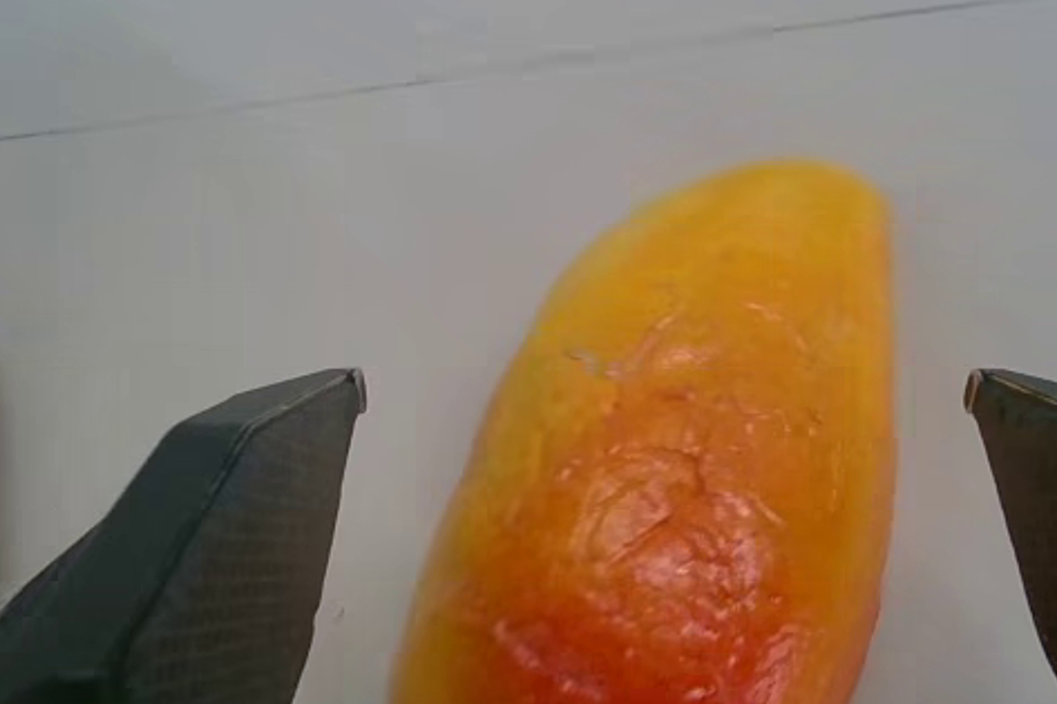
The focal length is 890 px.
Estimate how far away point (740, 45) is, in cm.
21.2
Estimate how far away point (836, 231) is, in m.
0.129
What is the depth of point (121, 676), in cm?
5.4
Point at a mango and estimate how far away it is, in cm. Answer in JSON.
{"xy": [642, 620], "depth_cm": 8.9}
